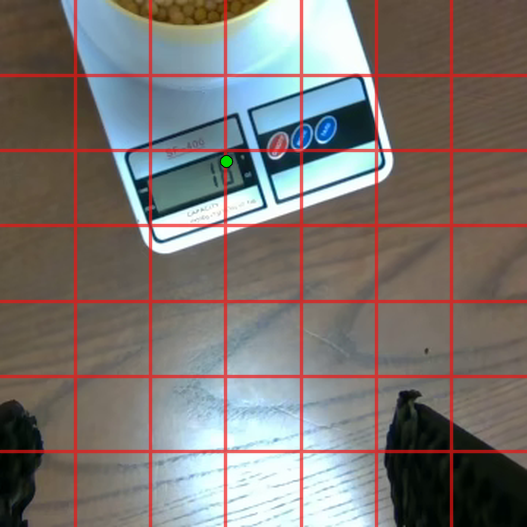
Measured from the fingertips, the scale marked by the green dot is 19.7 centimeters away.
